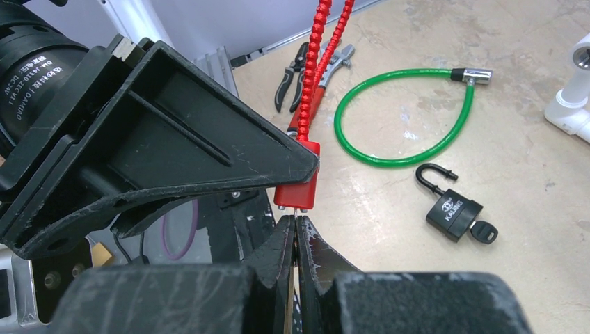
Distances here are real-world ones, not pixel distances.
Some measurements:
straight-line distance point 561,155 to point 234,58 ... 63.7 cm.
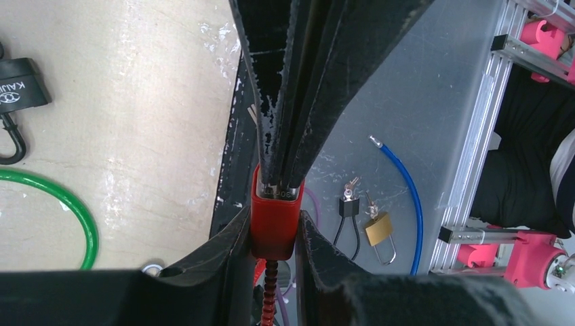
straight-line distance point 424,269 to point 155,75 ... 65.4 cm.
